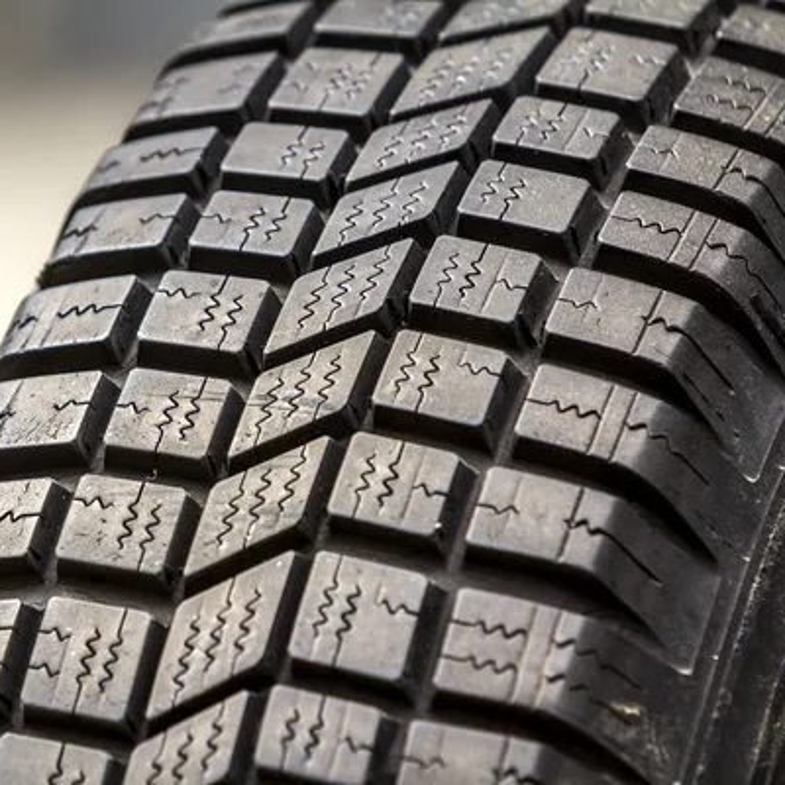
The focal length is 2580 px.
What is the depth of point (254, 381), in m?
0.604
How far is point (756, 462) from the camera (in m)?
0.575
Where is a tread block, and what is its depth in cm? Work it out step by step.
Location: (595, 552)
Edges: (481, 491), (709, 611)
Span in the image = sqrt((709 - 481)**2 + (611 - 491)**2) = 258 px
Actual span ~ 5.5 cm
Depth = focal length * actual span / span in the image = 2580 * 5.5 / 258 = 55.0 cm
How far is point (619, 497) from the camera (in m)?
0.556
